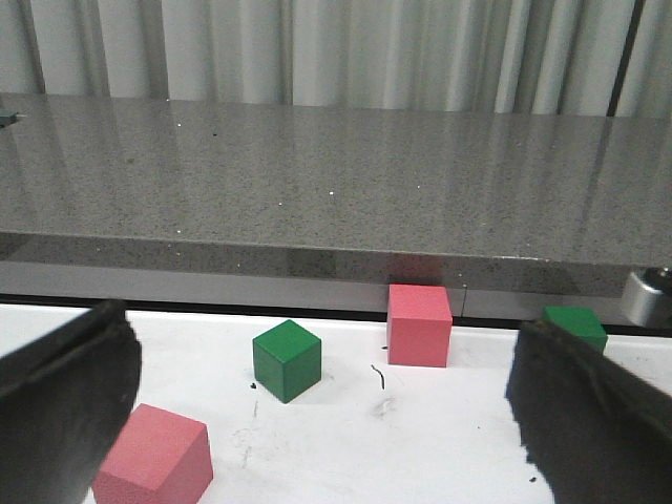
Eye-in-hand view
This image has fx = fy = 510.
> Could you work out the distance between the spot at pixel (646, 442) and the spot at pixel (22, 248) in meters?
Around 0.651 meters
> Guess how far the spot at pixel (22, 248) is from the lens. Measure in meters.
Around 0.584 meters
> Depth to the spot at pixel (613, 423), please. Measure in meters.
Around 0.071 meters
> Straight-line distance, the spot at pixel (527, 253) to the spot at pixel (228, 269) in meters?
Around 0.326 meters
